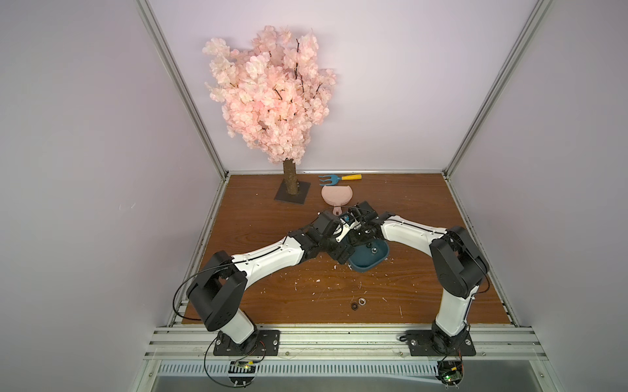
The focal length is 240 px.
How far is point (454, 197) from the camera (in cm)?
117.7
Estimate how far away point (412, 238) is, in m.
0.585
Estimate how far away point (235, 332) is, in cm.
58.9
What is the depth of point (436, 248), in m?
0.494
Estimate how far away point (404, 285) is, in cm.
87.0
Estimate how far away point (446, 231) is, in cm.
53.8
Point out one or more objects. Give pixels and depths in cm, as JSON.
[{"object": "blue yellow toy rake", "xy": [332, 180], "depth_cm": 119.3}, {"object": "aluminium front rail", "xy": [299, 342], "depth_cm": 76.7}]
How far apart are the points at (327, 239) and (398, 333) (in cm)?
40.1
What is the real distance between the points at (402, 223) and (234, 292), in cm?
43.5
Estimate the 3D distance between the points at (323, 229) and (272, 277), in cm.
37.2
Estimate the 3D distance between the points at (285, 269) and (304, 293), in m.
0.328
